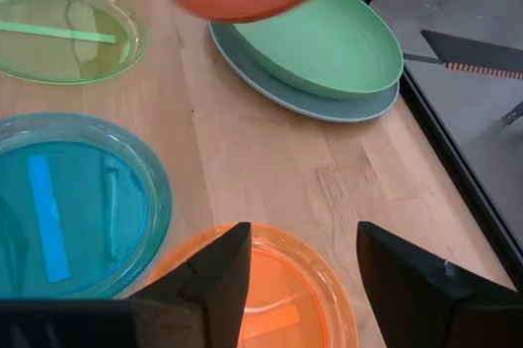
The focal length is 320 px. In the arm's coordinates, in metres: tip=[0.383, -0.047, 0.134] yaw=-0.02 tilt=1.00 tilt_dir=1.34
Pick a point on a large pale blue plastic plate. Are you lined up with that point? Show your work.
Large pale blue plastic plate: pixel (349, 104)
Going straight down, the gripper lands at: (223, 318)
Offset right in the image ≈ 0.121 m
Offset up in the image ≈ 0.232 m
Image right, in the arm's axes = (cos(yaw), sin(yaw)) = (cos(-0.02), sin(-0.02)) = (1.000, -0.020)
Image up, in the arm's axes = (-sin(yaw), cos(yaw)) = (0.020, 1.000)
Move = offset right × image right + offset up × image up = 0.121 × (1.000, -0.020) + 0.232 × (0.020, 1.000) = (0.126, 0.230) m
Goal = tip + move = (0.383, -0.047) + (0.126, 0.230) = (0.509, 0.183) m
Length of the move = √(0.126² + 0.230²) = 0.262 m
Lined up (within 0.02 m)? 0.262 ≥ 0.02, so no
